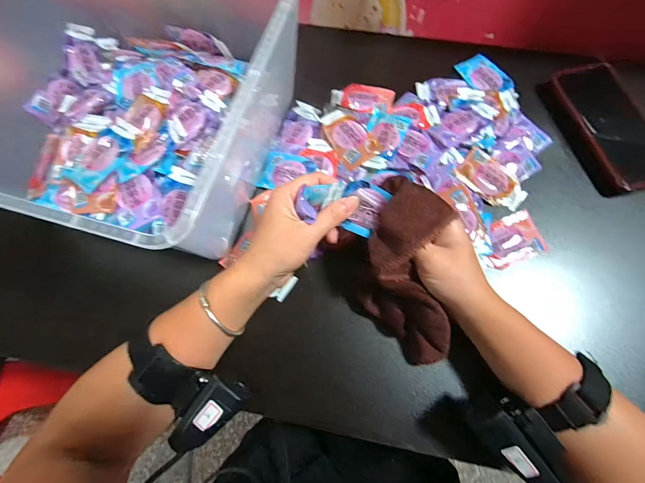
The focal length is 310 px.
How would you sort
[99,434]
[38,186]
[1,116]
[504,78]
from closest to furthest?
[99,434] → [38,186] → [504,78] → [1,116]

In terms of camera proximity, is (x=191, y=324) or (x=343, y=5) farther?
(x=343, y=5)

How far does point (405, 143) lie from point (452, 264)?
169 mm

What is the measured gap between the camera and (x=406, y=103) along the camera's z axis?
0.395 meters

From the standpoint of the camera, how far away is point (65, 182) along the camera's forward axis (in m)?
0.314

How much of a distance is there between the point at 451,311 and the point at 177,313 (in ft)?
0.769

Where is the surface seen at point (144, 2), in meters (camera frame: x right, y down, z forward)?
(-0.246, -0.330, 0.428)

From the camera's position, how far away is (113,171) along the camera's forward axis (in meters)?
0.305

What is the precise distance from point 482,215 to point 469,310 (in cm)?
12.9

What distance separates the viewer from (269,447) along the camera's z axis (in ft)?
1.409

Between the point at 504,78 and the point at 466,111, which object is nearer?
the point at 466,111

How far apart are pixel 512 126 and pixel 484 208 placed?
4.51 inches

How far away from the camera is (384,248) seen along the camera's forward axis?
267 millimetres

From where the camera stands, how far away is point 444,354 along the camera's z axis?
0.280 meters

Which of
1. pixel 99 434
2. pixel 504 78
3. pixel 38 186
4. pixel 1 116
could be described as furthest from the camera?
pixel 1 116

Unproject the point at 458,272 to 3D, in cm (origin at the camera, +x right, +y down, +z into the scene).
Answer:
(11.2, 2.6, 25.7)

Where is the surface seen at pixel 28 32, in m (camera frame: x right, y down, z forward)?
(-0.478, -0.340, 0.505)

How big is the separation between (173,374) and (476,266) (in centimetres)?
26.4

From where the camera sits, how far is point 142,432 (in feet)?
0.833

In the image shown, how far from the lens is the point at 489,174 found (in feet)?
1.165

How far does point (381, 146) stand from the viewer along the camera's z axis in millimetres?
358

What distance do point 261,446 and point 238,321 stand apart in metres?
0.267

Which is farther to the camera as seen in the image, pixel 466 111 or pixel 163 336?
pixel 466 111
